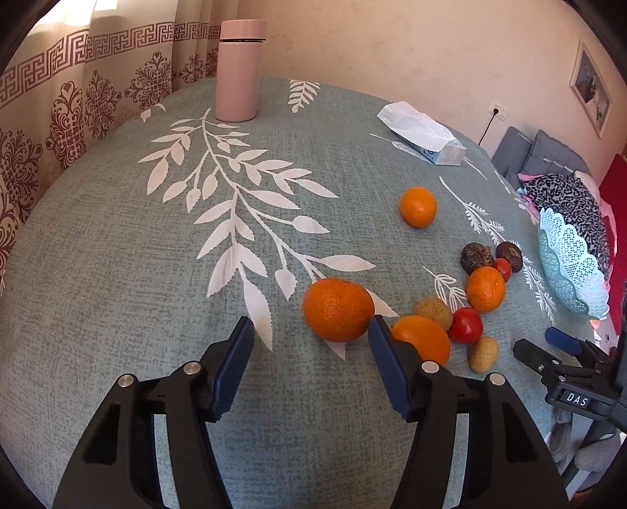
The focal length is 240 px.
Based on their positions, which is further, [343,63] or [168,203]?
[343,63]

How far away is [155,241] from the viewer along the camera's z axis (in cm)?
15.2

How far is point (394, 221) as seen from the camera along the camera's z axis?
221 mm

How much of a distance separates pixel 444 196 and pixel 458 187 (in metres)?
0.061

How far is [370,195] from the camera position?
0.786 feet

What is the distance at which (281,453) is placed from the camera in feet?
0.293

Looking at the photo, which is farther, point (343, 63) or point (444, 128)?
point (343, 63)

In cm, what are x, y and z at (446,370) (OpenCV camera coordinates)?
(4.9, 4.1, 7.1)

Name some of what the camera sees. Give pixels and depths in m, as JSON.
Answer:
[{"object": "pink flask", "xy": [238, 71], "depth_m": 0.241}, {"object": "small orange", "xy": [417, 206], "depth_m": 0.205}]

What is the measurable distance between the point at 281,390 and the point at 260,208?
0.462ft

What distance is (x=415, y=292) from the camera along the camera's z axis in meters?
0.173

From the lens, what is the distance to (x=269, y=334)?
0.132 meters

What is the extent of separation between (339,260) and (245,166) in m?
0.138

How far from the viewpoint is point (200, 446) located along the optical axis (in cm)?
4.2

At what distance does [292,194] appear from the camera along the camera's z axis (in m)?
0.214

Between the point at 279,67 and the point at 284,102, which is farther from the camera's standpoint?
the point at 279,67

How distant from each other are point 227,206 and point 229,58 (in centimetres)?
22.8

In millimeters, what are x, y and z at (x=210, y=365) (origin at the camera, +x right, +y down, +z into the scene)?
(-37, 40, 77)
